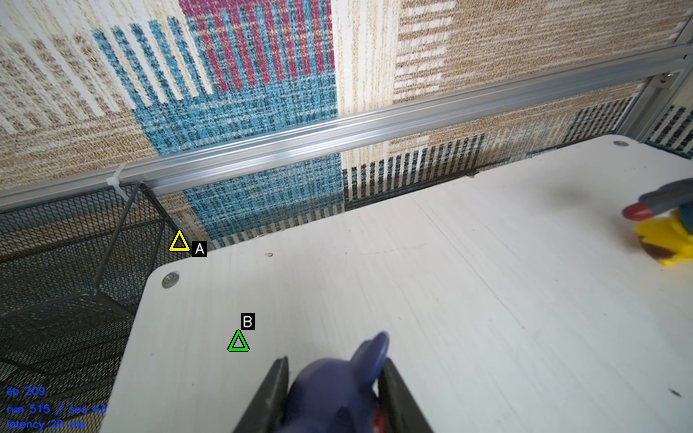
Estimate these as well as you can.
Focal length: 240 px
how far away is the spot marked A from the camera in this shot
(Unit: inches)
12.0
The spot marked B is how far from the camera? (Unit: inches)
6.0
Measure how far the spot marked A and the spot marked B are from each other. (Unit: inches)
8.1
